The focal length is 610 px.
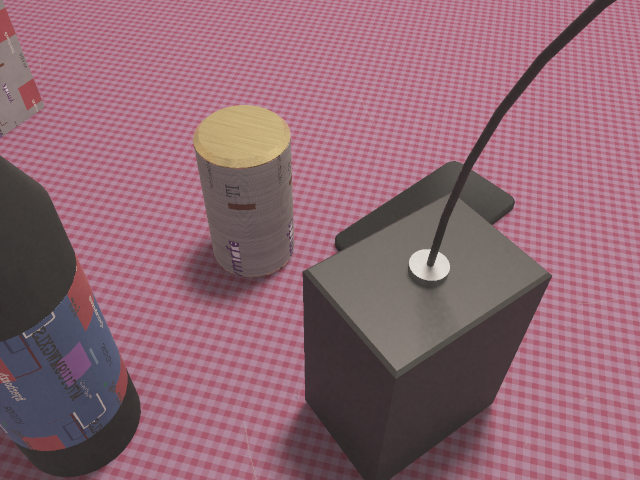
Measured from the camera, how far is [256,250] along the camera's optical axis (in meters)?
0.458

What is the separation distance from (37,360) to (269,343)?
0.604 ft

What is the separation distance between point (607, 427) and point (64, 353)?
0.339 metres

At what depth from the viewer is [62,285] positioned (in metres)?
0.283

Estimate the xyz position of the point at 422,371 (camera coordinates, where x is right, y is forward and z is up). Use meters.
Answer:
(0.048, 0.286, -0.061)

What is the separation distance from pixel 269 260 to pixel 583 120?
370 millimetres

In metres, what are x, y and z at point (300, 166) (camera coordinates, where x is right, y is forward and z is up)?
(-0.018, 0.574, 0.069)

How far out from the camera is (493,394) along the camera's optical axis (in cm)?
39.9

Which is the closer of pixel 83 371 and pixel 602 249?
pixel 83 371

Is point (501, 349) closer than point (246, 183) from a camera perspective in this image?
Yes

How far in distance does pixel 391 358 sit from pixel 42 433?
0.654 feet

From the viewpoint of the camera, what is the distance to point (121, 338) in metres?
0.448

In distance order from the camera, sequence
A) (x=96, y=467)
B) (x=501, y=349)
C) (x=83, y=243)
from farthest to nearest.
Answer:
1. (x=83, y=243)
2. (x=96, y=467)
3. (x=501, y=349)

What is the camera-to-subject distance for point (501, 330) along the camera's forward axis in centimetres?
31.8

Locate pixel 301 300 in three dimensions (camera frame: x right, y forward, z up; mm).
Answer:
(-14, 472, -46)

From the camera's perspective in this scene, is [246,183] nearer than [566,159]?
Yes

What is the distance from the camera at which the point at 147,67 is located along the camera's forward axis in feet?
2.237

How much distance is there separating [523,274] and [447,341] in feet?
0.191

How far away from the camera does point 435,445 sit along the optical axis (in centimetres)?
39.4

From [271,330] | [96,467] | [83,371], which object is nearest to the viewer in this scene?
[83,371]

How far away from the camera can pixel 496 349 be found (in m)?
0.336

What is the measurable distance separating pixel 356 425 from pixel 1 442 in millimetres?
232

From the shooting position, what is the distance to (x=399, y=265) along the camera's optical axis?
0.311 meters
